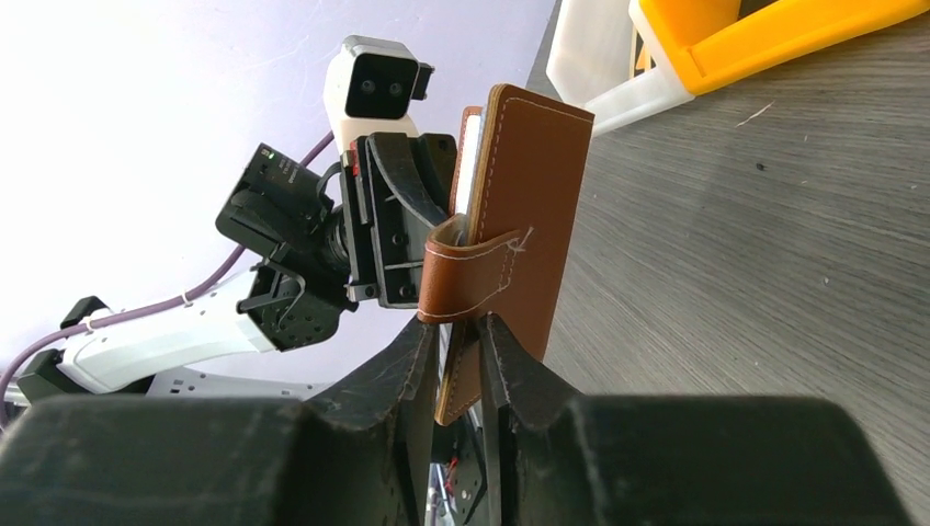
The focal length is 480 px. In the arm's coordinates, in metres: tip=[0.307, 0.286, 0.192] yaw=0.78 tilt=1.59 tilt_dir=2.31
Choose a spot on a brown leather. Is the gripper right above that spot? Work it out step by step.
Brown leather: pixel (495, 274)
Where the gripper would land: (834, 417)
Gap right in the picture ≈ 0.018 m, after correcting for the viewing angle (in raw pixels, the point is left of the landing spot)
Gap up in the picture ≈ 0.005 m
Picture right, in the arm's axes = (cos(yaw), sin(yaw)) = (cos(0.78), sin(0.78)) = (0.711, 0.703)
Picture up, in the arm's axes = (-sin(yaw), cos(yaw)) = (-0.703, 0.711)
Move = gap right × picture right + gap up × picture up = 0.018 × (0.711, 0.703) + 0.005 × (-0.703, 0.711) = (0.009, 0.016) m
New position = tip + move = (0.307, 0.286) + (0.009, 0.016) = (0.316, 0.302) m
Length of the move = √(0.009² + 0.016²) = 0.018 m
Lined up (within 0.02 m)? 0.018 < 0.02, so yes
